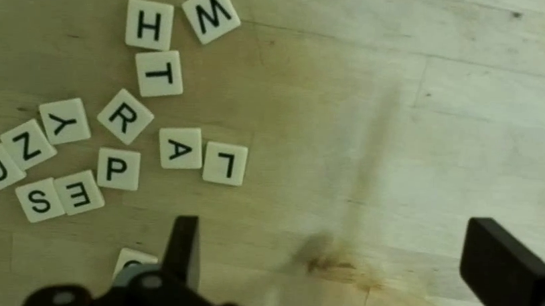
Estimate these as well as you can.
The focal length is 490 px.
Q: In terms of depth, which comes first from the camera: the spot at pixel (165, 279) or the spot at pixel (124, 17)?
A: The spot at pixel (165, 279).
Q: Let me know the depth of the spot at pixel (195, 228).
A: 14.5 centimetres.
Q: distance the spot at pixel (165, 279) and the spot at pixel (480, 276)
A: 9.6 centimetres.
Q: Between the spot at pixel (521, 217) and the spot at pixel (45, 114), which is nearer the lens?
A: The spot at pixel (45, 114).
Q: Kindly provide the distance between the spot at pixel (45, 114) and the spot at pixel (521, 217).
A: 22.9 centimetres.
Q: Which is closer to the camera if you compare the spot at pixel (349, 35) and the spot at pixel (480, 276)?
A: The spot at pixel (480, 276).
